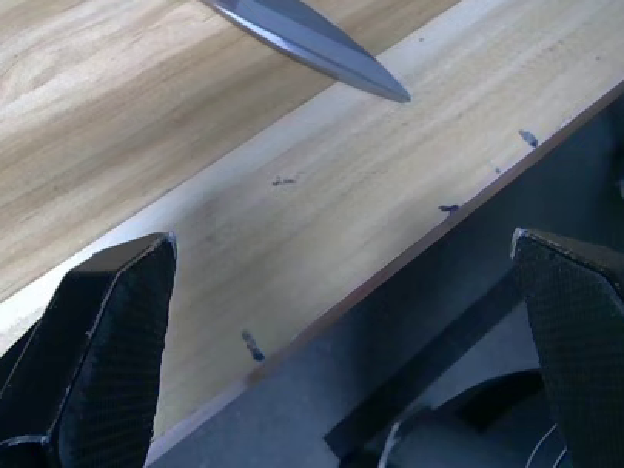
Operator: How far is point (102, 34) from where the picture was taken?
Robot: 190 millimeters.
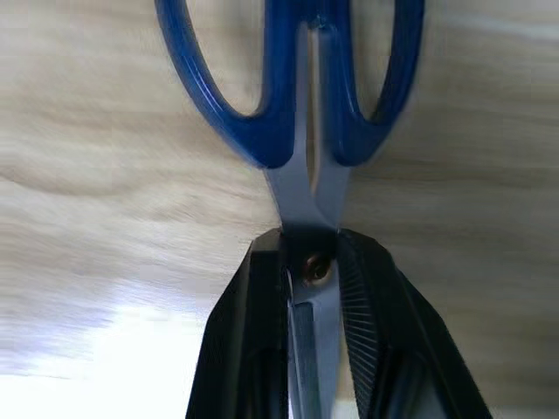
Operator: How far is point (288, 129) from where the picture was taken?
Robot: 97 millimeters.
